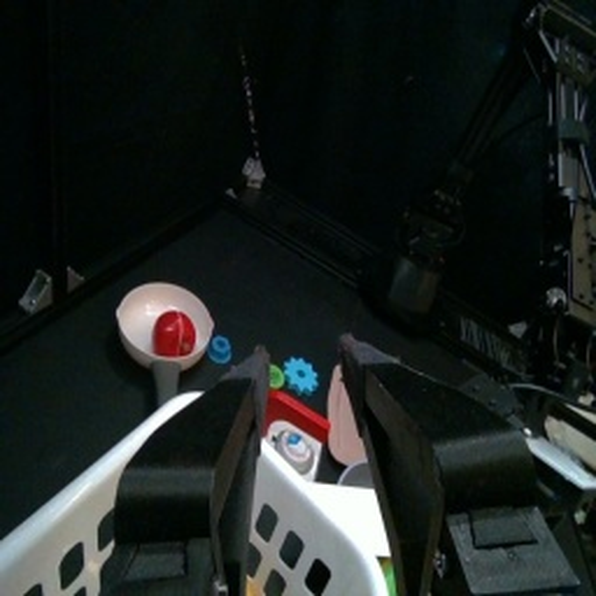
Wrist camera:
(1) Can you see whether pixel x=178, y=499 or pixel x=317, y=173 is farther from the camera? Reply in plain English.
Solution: Pixel x=317, y=173 sits farther back.
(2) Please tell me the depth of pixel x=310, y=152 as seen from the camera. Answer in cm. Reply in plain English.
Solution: About 93.6 centimeters.
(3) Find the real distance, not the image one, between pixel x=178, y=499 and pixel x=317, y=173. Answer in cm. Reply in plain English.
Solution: 92.5 centimeters or so.
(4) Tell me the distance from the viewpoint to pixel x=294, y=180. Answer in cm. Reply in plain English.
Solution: 97.5 centimeters from the camera.
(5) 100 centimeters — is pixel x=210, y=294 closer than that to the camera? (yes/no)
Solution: yes
